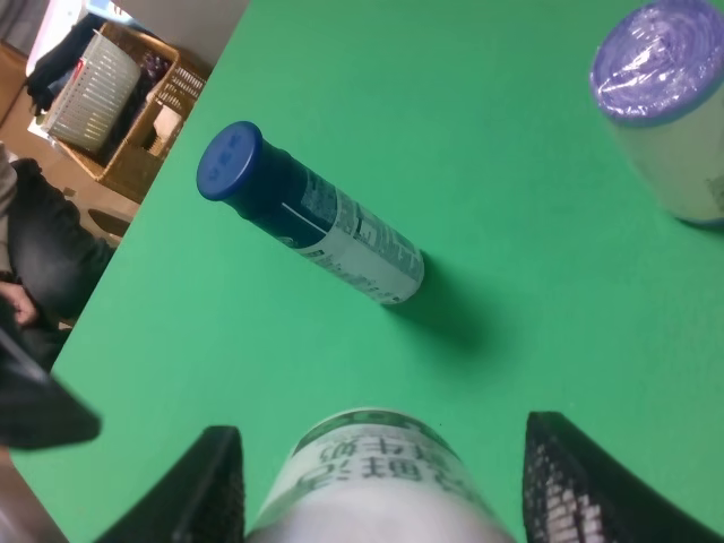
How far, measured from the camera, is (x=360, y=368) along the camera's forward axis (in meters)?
0.518

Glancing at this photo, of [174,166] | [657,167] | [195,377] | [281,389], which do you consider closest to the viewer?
[657,167]

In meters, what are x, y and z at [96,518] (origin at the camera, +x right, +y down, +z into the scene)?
(-0.243, 0.223, 0.632)

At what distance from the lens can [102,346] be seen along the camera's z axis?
74.3cm

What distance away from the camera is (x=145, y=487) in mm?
610

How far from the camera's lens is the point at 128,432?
2.148ft

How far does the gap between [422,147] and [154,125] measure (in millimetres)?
857

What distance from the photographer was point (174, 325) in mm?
680

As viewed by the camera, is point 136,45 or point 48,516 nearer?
point 48,516

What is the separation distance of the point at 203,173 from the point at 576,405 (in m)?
0.257

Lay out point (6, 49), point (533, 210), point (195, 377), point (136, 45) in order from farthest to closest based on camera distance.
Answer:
point (6, 49) → point (136, 45) → point (195, 377) → point (533, 210)

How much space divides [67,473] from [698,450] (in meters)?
0.580

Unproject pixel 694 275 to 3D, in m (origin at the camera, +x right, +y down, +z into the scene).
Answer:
(0.190, 0.001, 0.399)

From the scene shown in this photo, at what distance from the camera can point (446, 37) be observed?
611 mm

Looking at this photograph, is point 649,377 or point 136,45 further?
point 136,45

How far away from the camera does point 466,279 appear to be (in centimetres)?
49.3

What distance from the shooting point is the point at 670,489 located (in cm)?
36.1

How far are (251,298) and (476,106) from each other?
0.259m

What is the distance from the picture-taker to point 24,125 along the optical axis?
134.74 inches

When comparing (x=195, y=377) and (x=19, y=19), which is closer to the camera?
(x=195, y=377)

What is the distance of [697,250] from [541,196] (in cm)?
11.3

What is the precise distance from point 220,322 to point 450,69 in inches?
12.07

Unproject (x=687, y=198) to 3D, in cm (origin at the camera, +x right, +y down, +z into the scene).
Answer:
(17.8, -4.1, 38.2)
